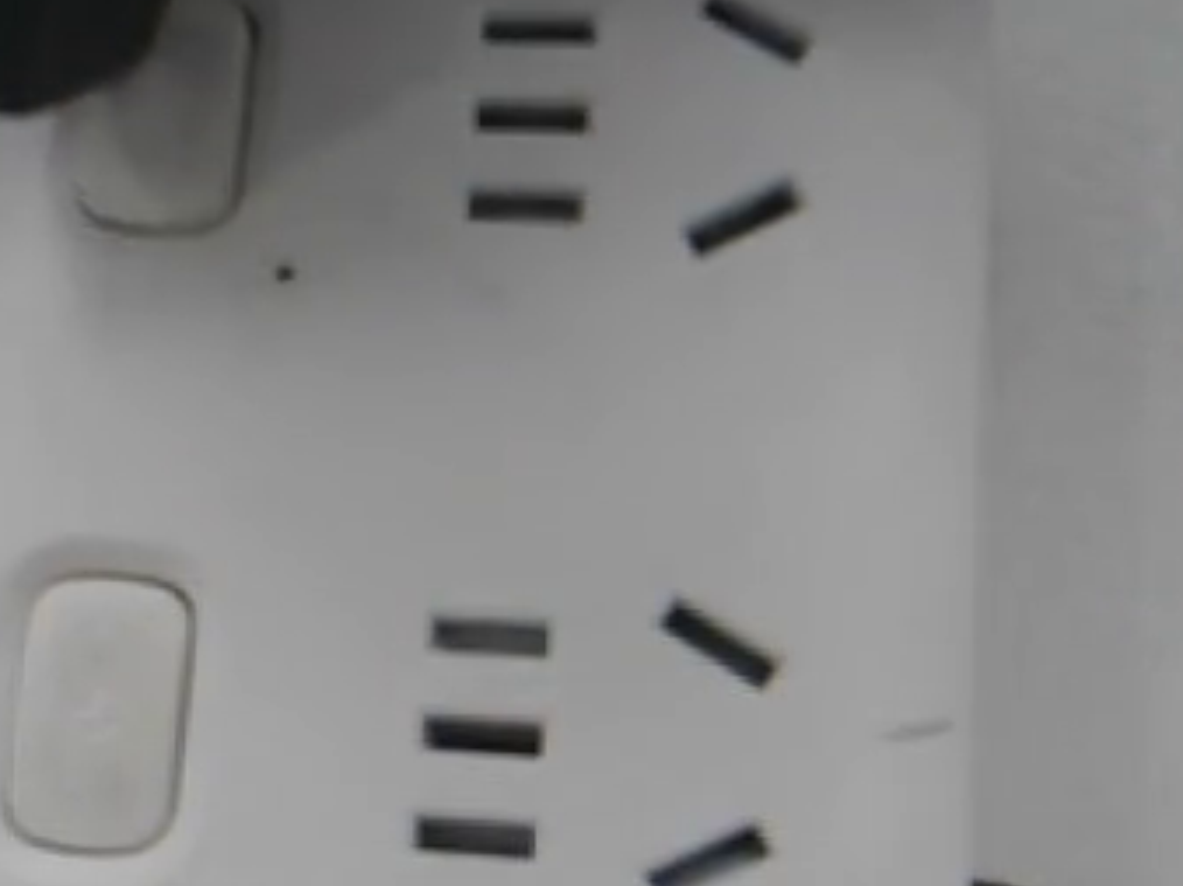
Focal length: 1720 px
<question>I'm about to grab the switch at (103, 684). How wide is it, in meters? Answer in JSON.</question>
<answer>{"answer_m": 0.011}</answer>
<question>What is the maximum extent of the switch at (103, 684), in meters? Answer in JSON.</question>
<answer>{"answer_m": 0.018}</answer>
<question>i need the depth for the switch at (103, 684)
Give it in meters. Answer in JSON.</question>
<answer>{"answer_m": 0.109}</answer>
